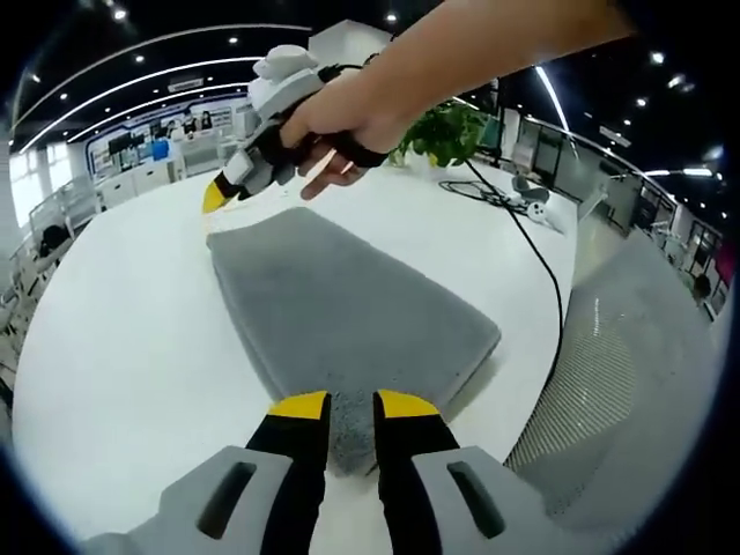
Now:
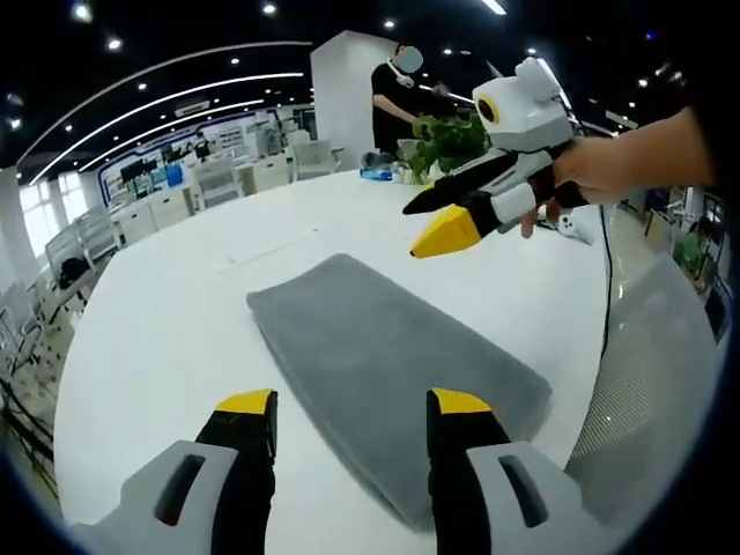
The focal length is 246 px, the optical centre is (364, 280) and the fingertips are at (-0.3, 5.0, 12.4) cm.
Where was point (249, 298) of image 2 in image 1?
[208, 240]
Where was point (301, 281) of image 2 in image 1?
[260, 228]
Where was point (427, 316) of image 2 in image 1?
[376, 259]
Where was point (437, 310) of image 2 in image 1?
[387, 255]
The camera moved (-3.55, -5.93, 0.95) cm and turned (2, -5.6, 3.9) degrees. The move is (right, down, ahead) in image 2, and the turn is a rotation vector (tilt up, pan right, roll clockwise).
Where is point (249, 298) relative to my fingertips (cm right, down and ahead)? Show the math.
In image 1: (208, 240)
Lens distortion: too large to triangulate
Depth by eye ≈ 33.1 cm
Right of the camera ≈ -16.8 cm
Down from the camera ≈ 2.7 cm
Offset = (right, down, depth) − fingertips = (-16.8, 2.7, 33.1) − (-0.3, 5.0, 12.4) = (-16.5, -2.3, 20.7) cm
Between the fingers? no
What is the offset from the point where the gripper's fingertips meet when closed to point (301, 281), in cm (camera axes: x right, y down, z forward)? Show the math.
In image 1: (260, 228)
Lens distortion: too large to triangulate
Depth by eye ≈ 36.1 cm
Right of the camera ≈ -9.5 cm
Down from the camera ≈ 0.1 cm
Offset = (right, down, depth) − fingertips = (-9.5, 0.1, 36.1) − (-0.3, 5.0, 12.4) = (-9.2, -4.9, 23.7) cm
Between the fingers? no
